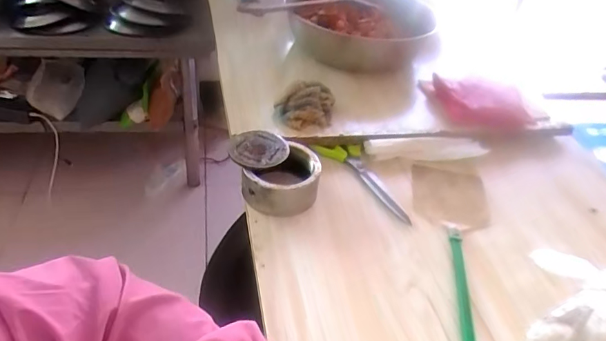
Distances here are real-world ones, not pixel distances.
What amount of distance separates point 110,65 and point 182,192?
50.6cm

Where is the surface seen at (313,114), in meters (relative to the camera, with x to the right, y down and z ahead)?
(0.015, -0.085, 0.695)

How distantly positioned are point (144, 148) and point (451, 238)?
1216 mm

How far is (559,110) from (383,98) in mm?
1595

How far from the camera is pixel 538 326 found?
1.565 feet

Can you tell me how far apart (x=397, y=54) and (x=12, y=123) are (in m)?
1.213

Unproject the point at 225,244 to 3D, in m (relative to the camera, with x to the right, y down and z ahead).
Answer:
(-0.149, 0.141, 0.873)

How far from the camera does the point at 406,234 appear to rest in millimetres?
595

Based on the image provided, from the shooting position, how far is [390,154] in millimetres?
714

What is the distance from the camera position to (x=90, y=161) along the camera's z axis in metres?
1.520

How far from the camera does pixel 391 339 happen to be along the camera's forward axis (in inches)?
19.09

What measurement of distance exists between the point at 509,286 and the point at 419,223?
13.2cm

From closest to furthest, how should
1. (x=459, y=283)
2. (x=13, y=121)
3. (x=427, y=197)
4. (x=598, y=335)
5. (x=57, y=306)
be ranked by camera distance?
(x=57, y=306) → (x=598, y=335) → (x=459, y=283) → (x=427, y=197) → (x=13, y=121)

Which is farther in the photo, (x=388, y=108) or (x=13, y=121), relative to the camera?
(x=13, y=121)

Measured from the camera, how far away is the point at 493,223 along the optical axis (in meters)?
0.627

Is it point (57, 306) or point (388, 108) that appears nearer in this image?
point (57, 306)

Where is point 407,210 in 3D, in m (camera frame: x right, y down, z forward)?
(0.146, 0.055, 0.635)

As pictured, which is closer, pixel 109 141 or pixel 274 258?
pixel 274 258

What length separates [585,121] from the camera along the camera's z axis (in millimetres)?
2167

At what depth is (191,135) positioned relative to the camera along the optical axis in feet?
5.120

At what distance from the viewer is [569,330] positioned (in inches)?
17.69

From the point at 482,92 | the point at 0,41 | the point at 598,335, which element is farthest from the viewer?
the point at 0,41

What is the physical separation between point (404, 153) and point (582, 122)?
6.106 ft
